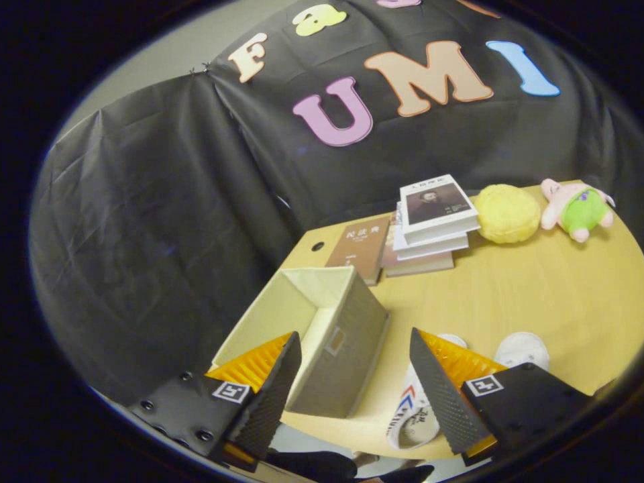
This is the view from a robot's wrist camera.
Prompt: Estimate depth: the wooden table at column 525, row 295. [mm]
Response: 256 mm

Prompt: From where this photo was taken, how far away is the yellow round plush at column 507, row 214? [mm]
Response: 331 mm

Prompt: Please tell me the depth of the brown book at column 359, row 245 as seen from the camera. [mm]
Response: 627 mm

